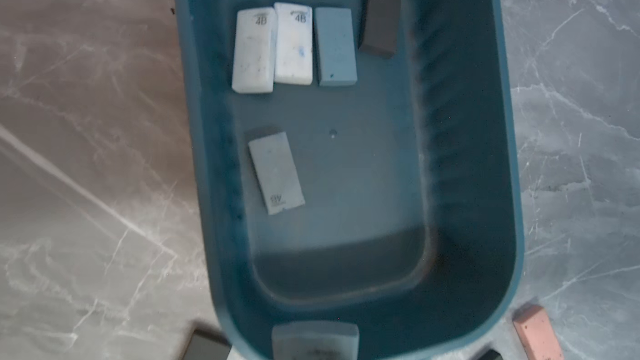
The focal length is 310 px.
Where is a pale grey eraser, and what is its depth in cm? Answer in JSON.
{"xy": [271, 150], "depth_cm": 19.1}
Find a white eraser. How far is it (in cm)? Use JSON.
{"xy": [256, 21], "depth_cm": 18.5}
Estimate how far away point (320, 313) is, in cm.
19.9
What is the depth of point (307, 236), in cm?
20.5
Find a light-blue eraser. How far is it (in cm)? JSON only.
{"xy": [335, 38], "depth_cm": 19.9}
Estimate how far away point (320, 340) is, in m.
0.09
